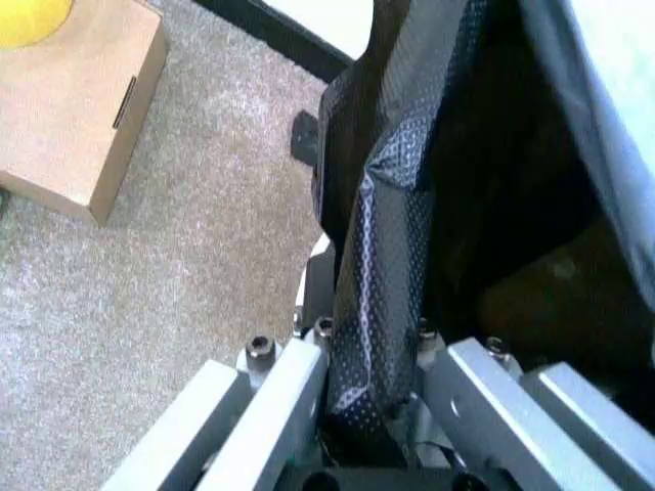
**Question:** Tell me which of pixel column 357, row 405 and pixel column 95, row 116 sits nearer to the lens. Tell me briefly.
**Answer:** Pixel column 357, row 405, I think.

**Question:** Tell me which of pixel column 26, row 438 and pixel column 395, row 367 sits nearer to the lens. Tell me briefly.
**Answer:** Pixel column 395, row 367, I think.

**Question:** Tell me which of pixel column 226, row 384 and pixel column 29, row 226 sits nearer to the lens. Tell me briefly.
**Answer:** Pixel column 226, row 384, I think.

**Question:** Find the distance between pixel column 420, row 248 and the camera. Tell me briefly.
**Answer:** Approximately 8.7 cm.

